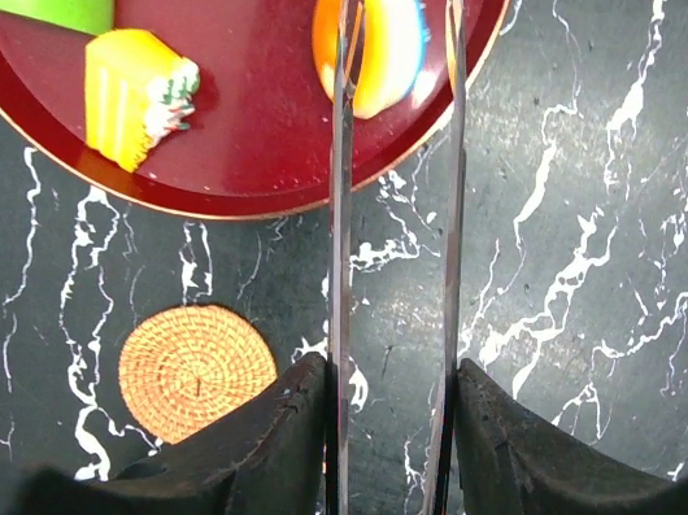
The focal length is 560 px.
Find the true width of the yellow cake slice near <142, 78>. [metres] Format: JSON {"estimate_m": 0.051}
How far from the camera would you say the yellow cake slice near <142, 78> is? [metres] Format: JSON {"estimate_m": 0.266}
